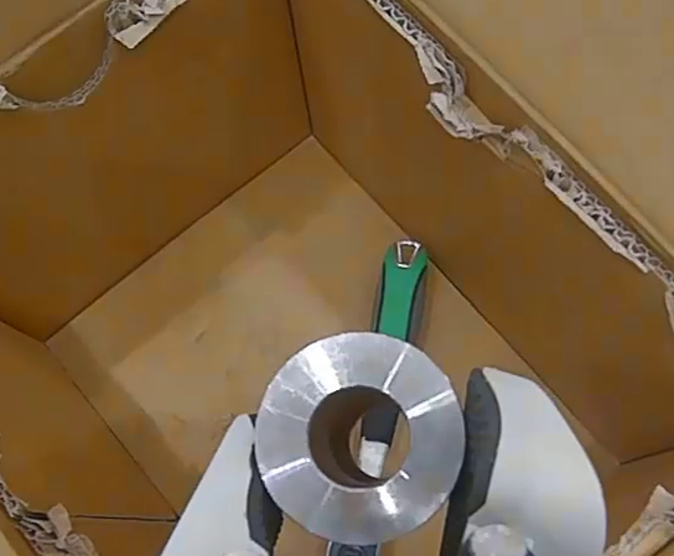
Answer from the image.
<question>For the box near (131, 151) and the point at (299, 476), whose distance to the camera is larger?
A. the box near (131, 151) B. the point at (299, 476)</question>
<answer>A.</answer>
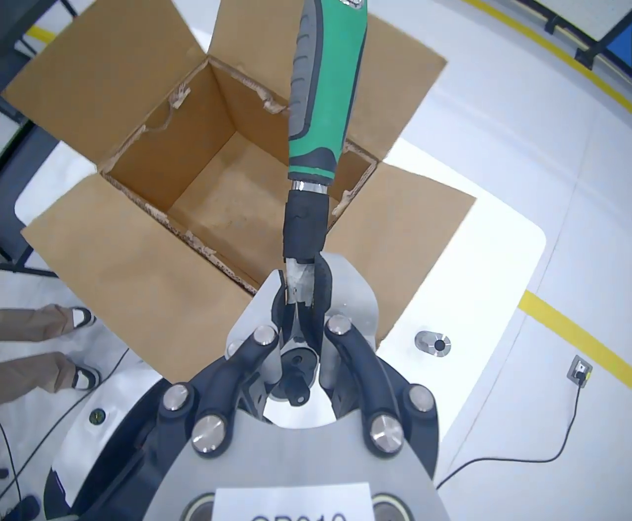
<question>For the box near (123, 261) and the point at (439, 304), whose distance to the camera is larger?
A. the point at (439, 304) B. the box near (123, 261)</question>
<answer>A.</answer>
